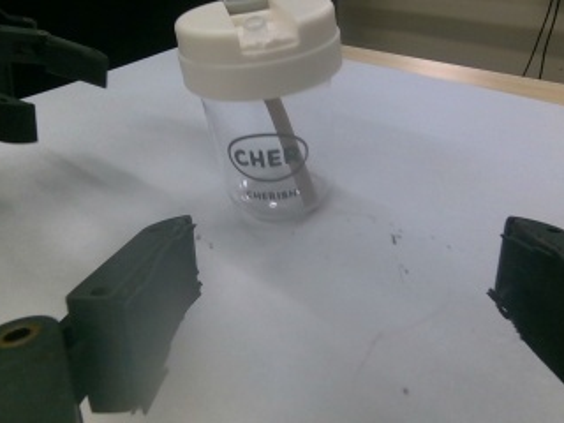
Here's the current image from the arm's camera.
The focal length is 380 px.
Which is closer to the camera if you compare pixel x=563, y=150 and the cream lid seen at x=258, y=46?
The closer one is the cream lid seen at x=258, y=46.
So how far away from us is pixel x=90, y=60 in this picture in cm? Round it.
Pixel x=90, y=60 sits about 27 cm away.
how far apart pixel x=524, y=27 and pixel x=563, y=150
Report lengths in cm. Round it.
~123 cm
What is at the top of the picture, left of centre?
It is a clear cup with a cream lid and a straw inside.
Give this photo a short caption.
Robot gripper facing a clear lidded cup
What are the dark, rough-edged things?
Gripper fingers
dist the cream lid seen at x=258, y=46 to pixel x=224, y=23 in cm? Round it.
Estimated: 2 cm.
